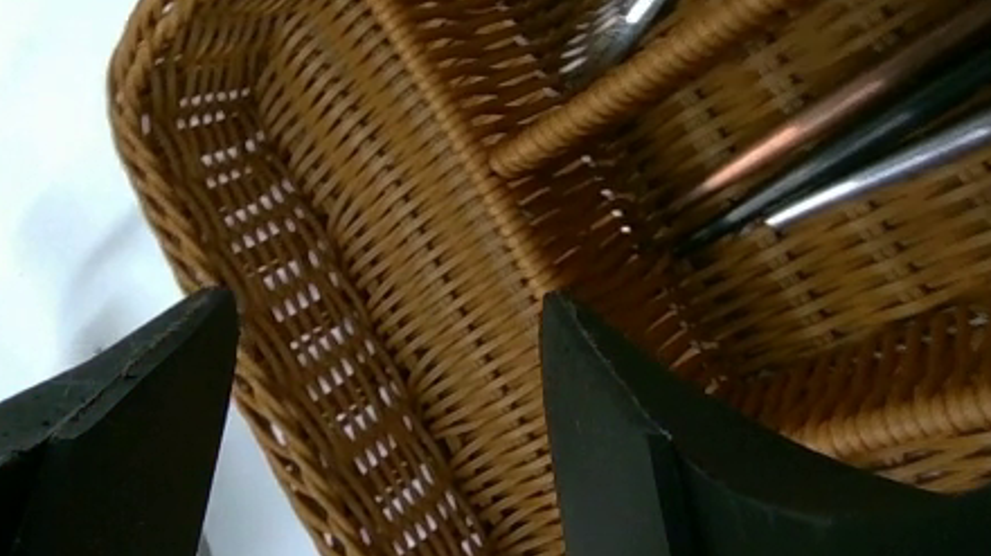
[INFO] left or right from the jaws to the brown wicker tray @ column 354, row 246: left
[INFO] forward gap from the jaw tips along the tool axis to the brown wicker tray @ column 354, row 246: 10.7 centimetres
